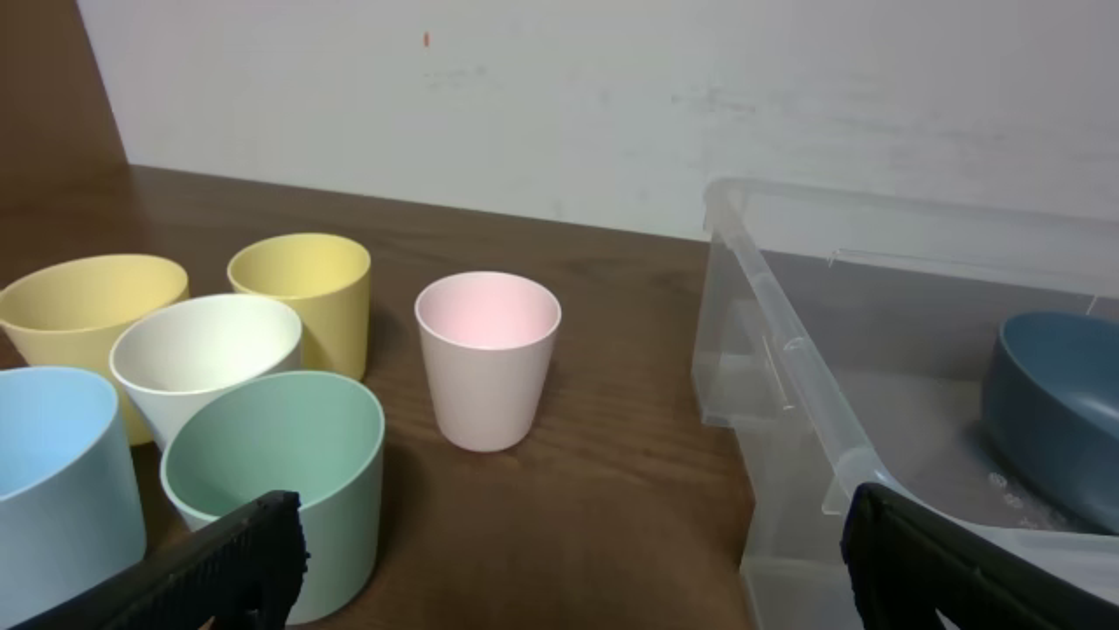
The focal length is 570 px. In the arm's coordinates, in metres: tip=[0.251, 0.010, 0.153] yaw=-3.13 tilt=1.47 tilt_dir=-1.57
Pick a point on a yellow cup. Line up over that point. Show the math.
Yellow cup: at (72, 305)
Where the gripper would land: below the picture
Offset right in the picture ≈ -0.254 m
Offset up in the picture ≈ 0.195 m
Picture right, in the arm's axes = (cos(yaw), sin(yaw)) = (cos(-3.13), sin(-3.13)) = (-1.000, -0.012)
Picture up, in the arm's axes = (-sin(yaw), cos(yaw)) = (0.012, -1.000)
Move = offset right × picture right + offset up × picture up = -0.254 × (-1.000, -0.012) + 0.195 × (0.012, -1.000) = (0.256, -0.192) m
New position = tip + move = (0.251, 0.010) + (0.256, -0.192) = (0.507, -0.182) m
Distance to move = √(0.256² + (-0.192)²) = 0.320 m
Lined up before the move (within 0.02 m)? 0.320 ≥ 0.02, so no
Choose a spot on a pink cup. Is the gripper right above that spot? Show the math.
Pink cup: at (486, 314)
Where the gripper would land: below the picture
Offset right in the picture ≈ -0.033 m
Offset up in the picture ≈ 0.227 m
Picture right, in the arm's axes = (cos(yaw), sin(yaw)) = (cos(-3.13), sin(-3.13)) = (-1.000, -0.012)
Picture up, in the arm's axes = (-sin(yaw), cos(yaw)) = (0.012, -1.000)
Move = offset right × picture right + offset up × picture up = -0.033 × (-1.000, -0.012) + 0.227 × (0.012, -1.000) = (0.036, -0.227) m
New position = tip + move = (0.251, 0.010) + (0.036, -0.227) = (0.287, -0.217) m
Distance to move = √(0.036² + (-0.227)²) = 0.230 m
Lined up (within 0.02 m)? 0.230 ≥ 0.02, so no
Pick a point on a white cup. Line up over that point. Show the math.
White cup: at (219, 340)
Where the gripper would land: below the picture
Offset right in the picture ≈ -0.166 m
Offset up in the picture ≈ 0.176 m
Picture right, in the arm's axes = (cos(yaw), sin(yaw)) = (cos(-3.13), sin(-3.13)) = (-1.000, -0.012)
Picture up, in the arm's axes = (-sin(yaw), cos(yaw)) = (0.012, -1.000)
Move = offset right × picture right + offset up × picture up = -0.166 × (-1.000, -0.012) + 0.176 × (0.012, -1.000) = (0.168, -0.174) m
New position = tip + move = (0.251, 0.010) + (0.168, -0.174) = (0.419, -0.164) m
Distance to move = √(0.168² + (-0.174)²) = 0.242 m
Lined up before the move (within 0.02 m)? 0.242 ≥ 0.02, so no
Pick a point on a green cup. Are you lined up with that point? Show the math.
Green cup: at (285, 434)
Where the gripper would land: below the picture
Offset right in the picture ≈ -0.111 m
Offset up in the picture ≈ 0.123 m
Picture right, in the arm's axes = (cos(yaw), sin(yaw)) = (cos(-3.13), sin(-3.13)) = (-1.000, -0.012)
Picture up, in the arm's axes = (-sin(yaw), cos(yaw)) = (0.012, -1.000)
Move = offset right × picture right + offset up × picture up = -0.111 × (-1.000, -0.012) + 0.123 × (0.012, -1.000) = (0.112, -0.122) m
New position = tip + move = (0.251, 0.010) + (0.112, -0.122) = (0.363, -0.112) m
Distance to move = √(0.112² + (-0.122)²) = 0.166 m
Lined up (within 0.02 m)? 0.166 ≥ 0.02, so no
